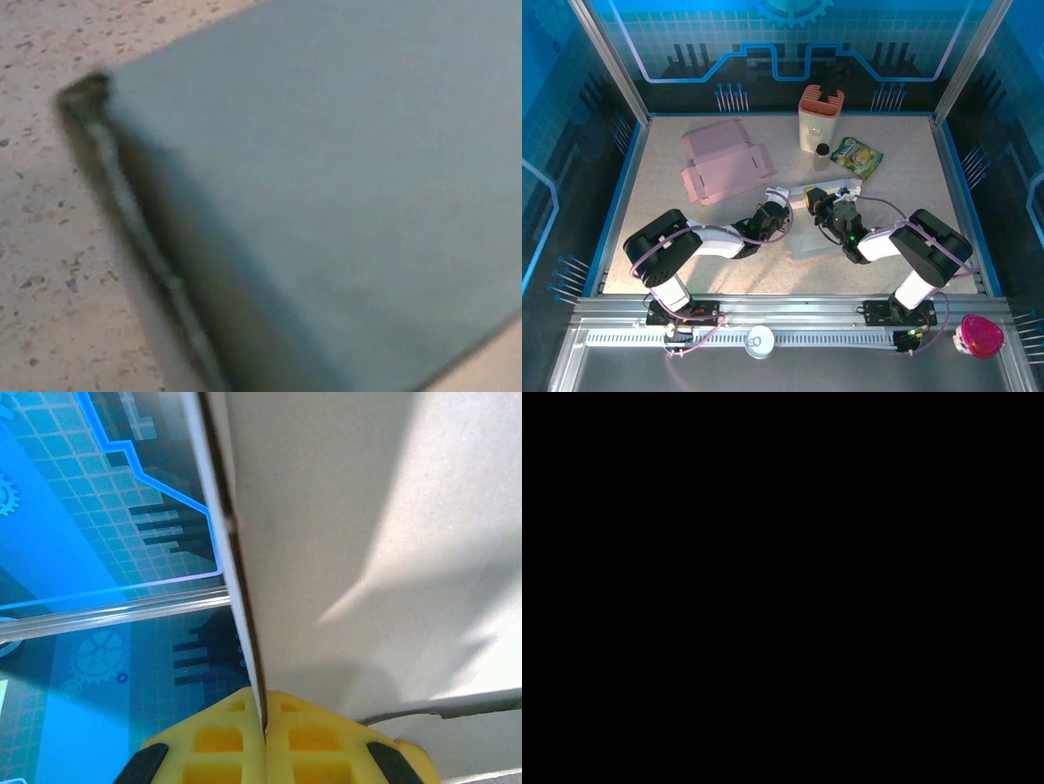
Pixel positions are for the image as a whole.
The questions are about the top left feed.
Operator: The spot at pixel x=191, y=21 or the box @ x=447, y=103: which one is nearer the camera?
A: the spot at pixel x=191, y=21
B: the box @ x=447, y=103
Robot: B
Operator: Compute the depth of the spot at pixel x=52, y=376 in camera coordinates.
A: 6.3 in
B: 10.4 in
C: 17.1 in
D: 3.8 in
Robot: A
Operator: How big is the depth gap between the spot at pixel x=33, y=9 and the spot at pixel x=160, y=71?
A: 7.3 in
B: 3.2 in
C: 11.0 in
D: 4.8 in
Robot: A
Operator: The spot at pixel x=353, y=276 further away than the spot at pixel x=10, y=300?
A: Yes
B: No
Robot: B
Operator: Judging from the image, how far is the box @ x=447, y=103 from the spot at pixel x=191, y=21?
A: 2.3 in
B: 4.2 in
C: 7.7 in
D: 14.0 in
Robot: C
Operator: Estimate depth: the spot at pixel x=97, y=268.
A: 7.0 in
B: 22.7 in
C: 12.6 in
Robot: A
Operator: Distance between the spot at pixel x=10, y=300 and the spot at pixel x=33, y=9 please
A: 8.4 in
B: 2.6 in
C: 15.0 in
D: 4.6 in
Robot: D
